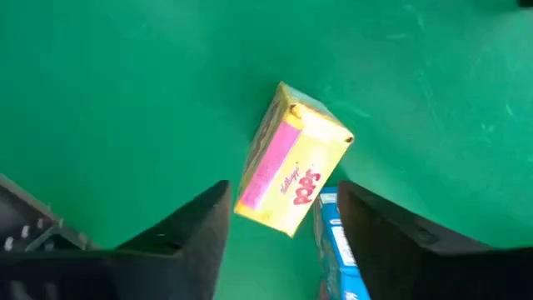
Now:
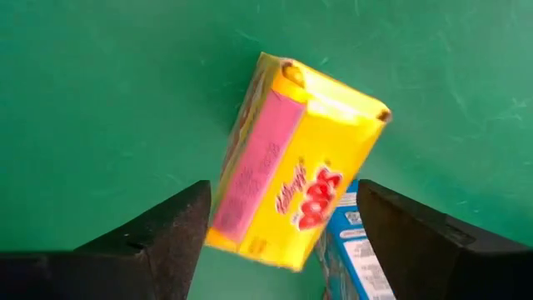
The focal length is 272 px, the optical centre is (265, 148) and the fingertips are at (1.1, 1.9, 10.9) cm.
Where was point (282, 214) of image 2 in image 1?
[283, 195]
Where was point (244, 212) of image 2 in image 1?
[260, 192]
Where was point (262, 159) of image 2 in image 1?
[273, 161]
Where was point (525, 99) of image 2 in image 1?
[492, 124]
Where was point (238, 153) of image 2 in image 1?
[259, 156]
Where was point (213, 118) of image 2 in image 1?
[242, 124]
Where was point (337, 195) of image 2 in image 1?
[318, 185]
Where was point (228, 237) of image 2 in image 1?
[249, 208]
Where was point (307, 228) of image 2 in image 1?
[299, 205]
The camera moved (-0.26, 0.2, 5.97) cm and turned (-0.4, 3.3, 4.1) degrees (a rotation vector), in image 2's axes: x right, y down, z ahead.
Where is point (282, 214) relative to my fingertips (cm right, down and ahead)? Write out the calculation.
Same point in image 1: (283, 195)
Lens distortion: small
Corrected for the turn = (283, 195) rotated by (0.4, -3.3, -4.1) degrees = (271, 192)
Disparity in y = 192 - 214 = -22 px
Pixels from centre = 192 - 148 = 44 px
Depth = (focal length * move down - pixels from centre * move ahead) / disparity = (272 * 0.2 - 44 * 5.97) / (-22) = (54.4 - 262.68) / (-22) = -208.28 / (-22) = 9.5 cm
Right of the camera = (x - centre x) * depth / focal length = (282 - 265) * 9.5 / 272 = 0.6 cm
Down from the camera = (y - centre y) * depth / focal length = (214 - 148) * 9.5 / 272 = 2.3 cm
From the fingertips = (right, down, depth) - fingertips = (0.6, 2.3, 9.5) - (1.1, 1.9, 10.9) = (-0.5, 0.4, -1.4) cm
Between the fingers? yes
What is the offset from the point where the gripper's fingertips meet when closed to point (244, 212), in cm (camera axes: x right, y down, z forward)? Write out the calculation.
Same point in image 1: (260, 192)
Lens distortion: small
Corrected for the turn = (260, 192) rotated by (0.4, -3.3, -4.1) degrees = (247, 191)
Disparity in y = 191 - 212 = -21 px
Pixels from centre = 191 - 148 = 43 px
Depth = (focal length * move down - pixels from centre * move ahead) / disparity = (272 * 0.2 - 43 * 5.97) / (-21) = (54.4 - 256.71) / (-21) = -202.31 / (-21) = 9.6 cm
Right of the camera = (x - centre x) * depth / focal length = (244 - 265) * 9.6 / 272 = -0.7 cm
Down from the camera = (y - centre y) * depth / focal length = (212 - 148) * 9.6 / 272 = 2.3 cm
From the fingertips = (right, down, depth) - fingertips = (-0.7, 2.3, 9.6) - (1.1, 1.9, 10.9) = (-1.8, 0.4, -1.3) cm
Between the fingers? yes
